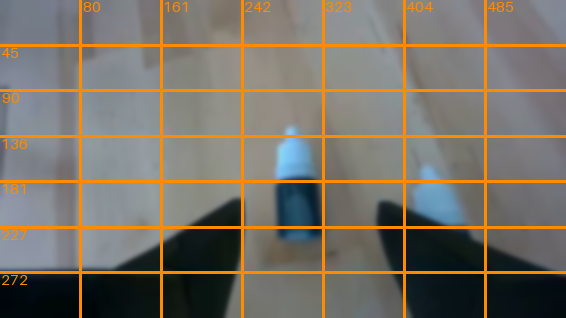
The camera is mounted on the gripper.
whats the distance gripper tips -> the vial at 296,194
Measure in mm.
9 mm
